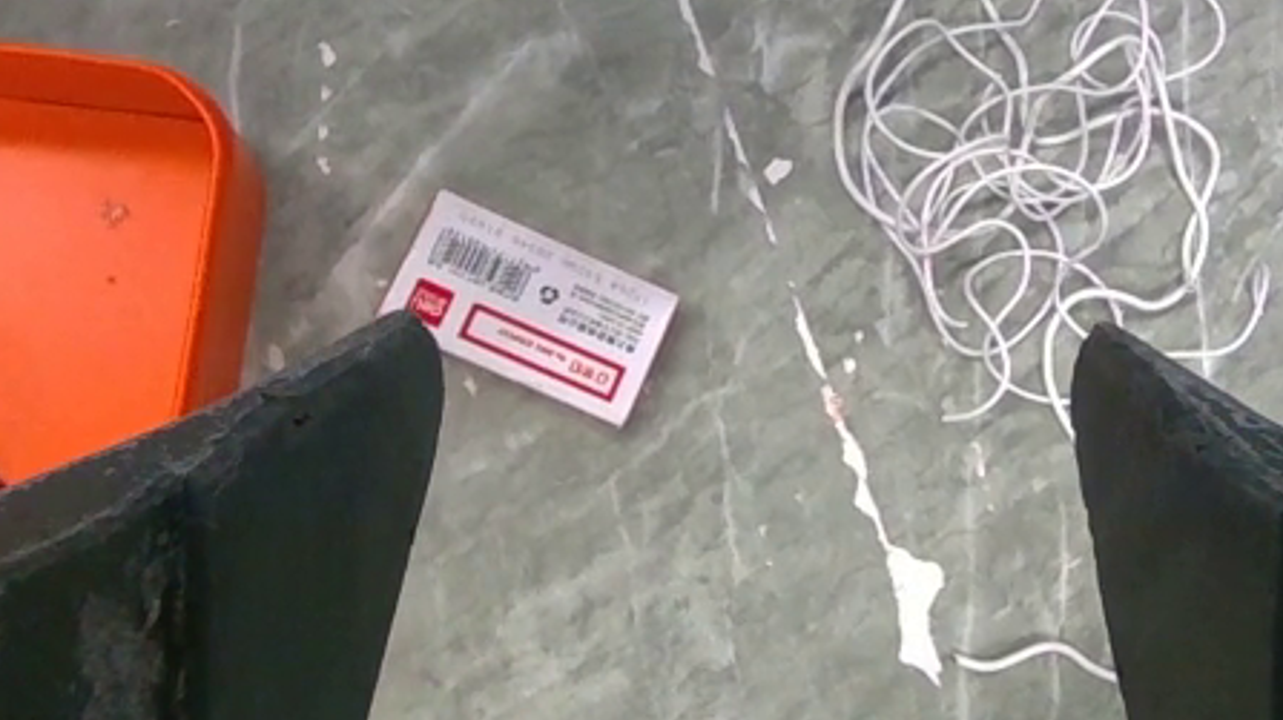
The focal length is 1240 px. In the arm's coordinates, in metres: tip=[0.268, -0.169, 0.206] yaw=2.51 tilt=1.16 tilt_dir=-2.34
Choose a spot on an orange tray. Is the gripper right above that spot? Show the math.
Orange tray: pixel (208, 210)
Where the gripper would land: (571, 427)
Gap right in the image ≈ -0.086 m
Gap up in the image ≈ 0.040 m
Image right, in the arm's axes = (cos(yaw), sin(yaw)) = (cos(2.51), sin(2.51)) = (-0.807, 0.590)
Image up, in the arm's axes = (-sin(yaw), cos(yaw)) = (-0.590, -0.807)
Move = gap right · image right + gap up · image up = -0.086 · (-0.807, 0.590) + 0.040 · (-0.590, -0.807) = (0.046, -0.083) m
Goal = tip + move = (0.268, -0.169) + (0.046, -0.083) = (0.314, -0.252) m
Length of the move = √(0.046² + (-0.083)²) = 0.095 m
Lined up (within 0.02 m)? 0.095 ≥ 0.02, so no
